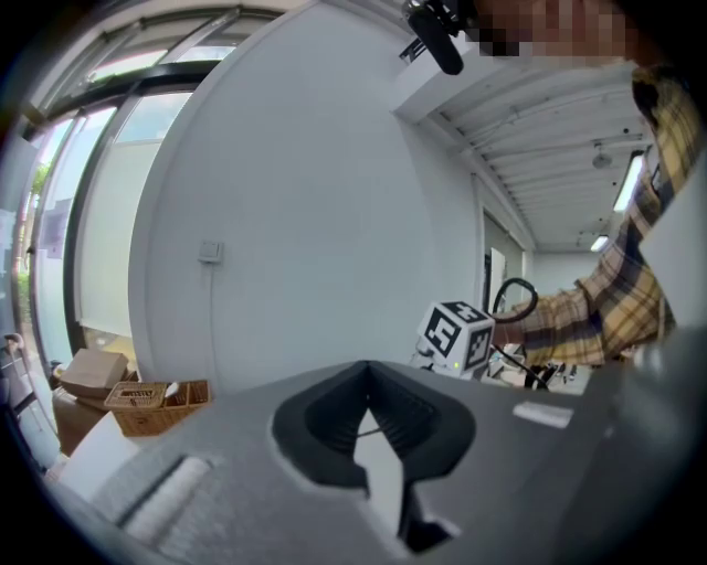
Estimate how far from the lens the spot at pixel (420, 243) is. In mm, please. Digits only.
1032
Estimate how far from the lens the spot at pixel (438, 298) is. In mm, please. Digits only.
1160
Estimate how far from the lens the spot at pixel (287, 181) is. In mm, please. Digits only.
628
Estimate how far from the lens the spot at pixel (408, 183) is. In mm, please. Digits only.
964
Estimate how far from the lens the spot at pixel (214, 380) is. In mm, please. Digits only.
510
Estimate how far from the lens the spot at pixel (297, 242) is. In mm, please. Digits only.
672
